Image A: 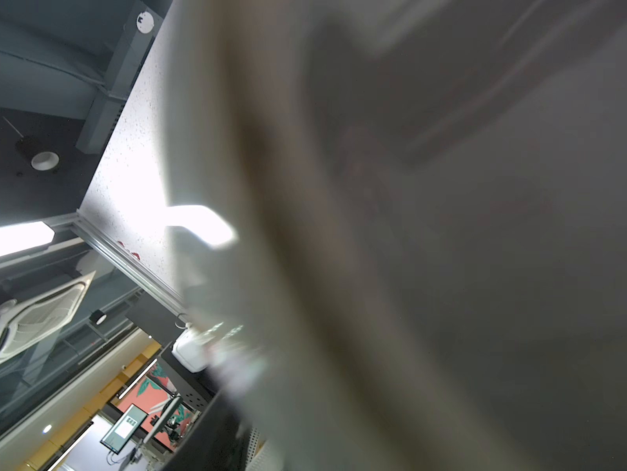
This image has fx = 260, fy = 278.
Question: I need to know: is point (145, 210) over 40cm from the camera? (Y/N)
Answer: Y.

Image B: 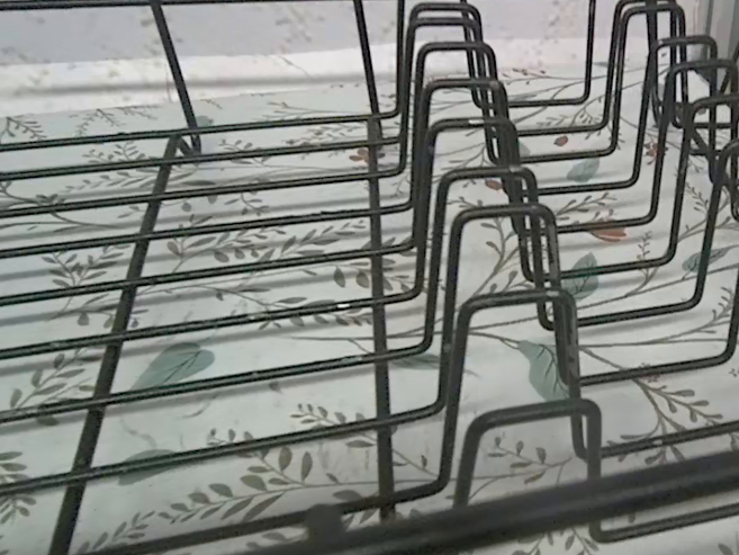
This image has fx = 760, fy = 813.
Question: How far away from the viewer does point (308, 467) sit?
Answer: About 25.2cm.

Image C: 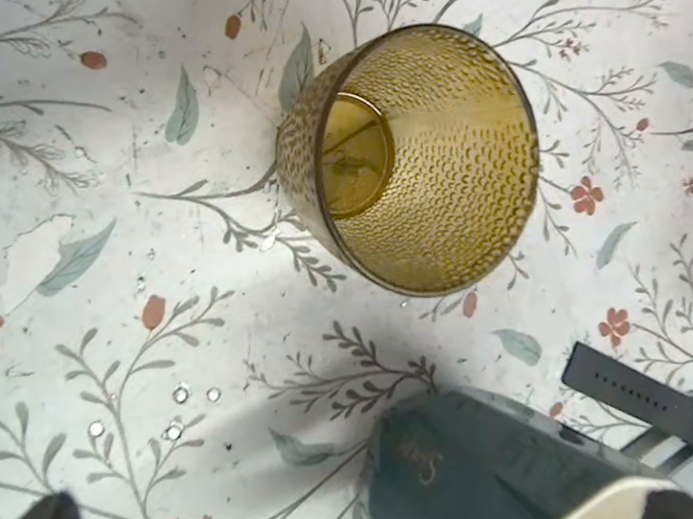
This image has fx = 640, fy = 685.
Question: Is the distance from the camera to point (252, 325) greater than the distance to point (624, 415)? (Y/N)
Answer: N.

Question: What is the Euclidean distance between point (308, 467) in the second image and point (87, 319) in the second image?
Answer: About 11.4cm.

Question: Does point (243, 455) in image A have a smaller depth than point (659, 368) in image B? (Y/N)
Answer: Y.

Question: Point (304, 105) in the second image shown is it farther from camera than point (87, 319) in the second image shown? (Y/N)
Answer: Y.

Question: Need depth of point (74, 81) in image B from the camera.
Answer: About 50.1cm.

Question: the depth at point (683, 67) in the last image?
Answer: About 30.1cm.

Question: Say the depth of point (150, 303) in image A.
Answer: About 83.4cm.

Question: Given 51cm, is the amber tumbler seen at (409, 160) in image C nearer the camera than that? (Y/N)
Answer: Y.

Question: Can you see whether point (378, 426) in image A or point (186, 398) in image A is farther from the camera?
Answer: Point (186, 398) in image A.

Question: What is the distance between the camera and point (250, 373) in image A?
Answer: About 21.0cm.

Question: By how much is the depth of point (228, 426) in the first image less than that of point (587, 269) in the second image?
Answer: 22.6cm.

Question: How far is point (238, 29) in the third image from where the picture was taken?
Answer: About 22.7cm.

